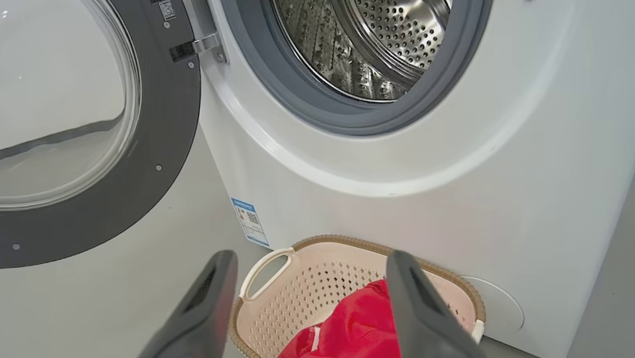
1. Find the depth of the spot at pixel [611, 84].
(A) 22.1 inches
(B) 11.8 inches
(C) 6.3 inches
B
2. Find the depth of the spot at pixel [71, 286].
(A) 33.2 inches
(B) 23.6 inches
A
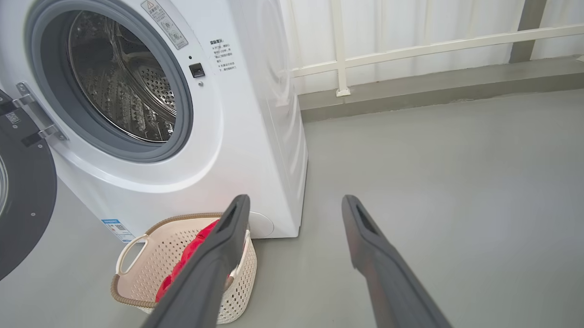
3. Find the depth of the spot at pixel [445, 29].
(A) 93.9 inches
(B) 65.8 inches
(C) 134.2 inches
(D) 46.0 inches
D
4. Find the depth of the spot at pixel [480, 145].
(A) 64.5 inches
(B) 126.5 inches
(C) 32.9 inches
(D) 16.8 inches
C
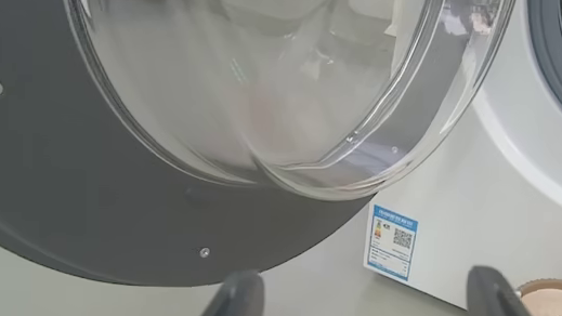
5. Find the depth of the spot at pixel [410, 191].
(A) 82.8 inches
(B) 26.5 inches
(C) 38.7 inches
(D) 56.6 inches
B
6. Find the depth of the spot at pixel [404, 313].
(A) 7.5 inches
(B) 26.4 inches
(C) 4.0 inches
(D) 14.0 inches
B
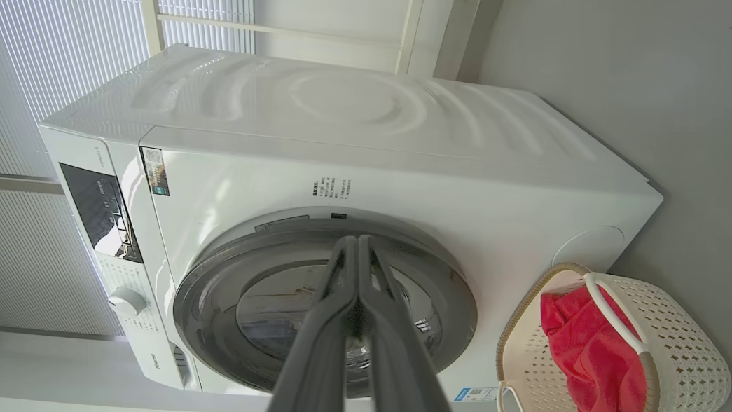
7. Find the depth of the spot at pixel [704, 385].
(A) 14.2 inches
(B) 7.3 inches
(C) 53.5 inches
(D) 27.6 inches
A
8. Find the depth of the spot at pixel [511, 83].
(A) 183.5 inches
(B) 38.1 inches
(C) 83.6 inches
(D) 17.3 inches
B
